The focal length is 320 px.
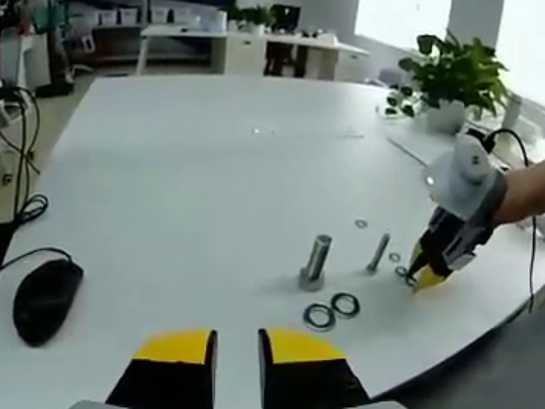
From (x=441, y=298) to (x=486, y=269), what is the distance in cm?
13.4

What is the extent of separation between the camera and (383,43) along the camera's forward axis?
357.7 cm

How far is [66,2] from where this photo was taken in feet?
12.58

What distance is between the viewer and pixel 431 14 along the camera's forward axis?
2745 mm

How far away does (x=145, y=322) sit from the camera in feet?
0.97

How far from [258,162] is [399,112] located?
0.59m

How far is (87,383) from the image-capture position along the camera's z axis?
223mm

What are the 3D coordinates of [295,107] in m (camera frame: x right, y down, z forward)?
(0.073, -0.290, 0.943)

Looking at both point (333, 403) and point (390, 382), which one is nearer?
point (333, 403)

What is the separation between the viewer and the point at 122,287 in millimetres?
326

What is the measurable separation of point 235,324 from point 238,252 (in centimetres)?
10.9

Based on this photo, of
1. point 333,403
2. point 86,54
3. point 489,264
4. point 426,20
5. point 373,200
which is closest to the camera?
point 333,403

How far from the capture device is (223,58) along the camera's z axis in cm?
300.9

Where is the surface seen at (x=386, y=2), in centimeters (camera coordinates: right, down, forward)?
(156.4, -254.3, 338.5)

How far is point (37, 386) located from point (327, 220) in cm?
43.8

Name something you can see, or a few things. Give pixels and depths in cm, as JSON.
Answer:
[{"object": "potted plant", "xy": [457, 75], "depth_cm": 88.1}, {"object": "white table", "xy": [182, 182], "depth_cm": 51.9}]

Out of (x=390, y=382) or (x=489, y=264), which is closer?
(x=390, y=382)

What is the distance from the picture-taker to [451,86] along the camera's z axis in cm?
91.4
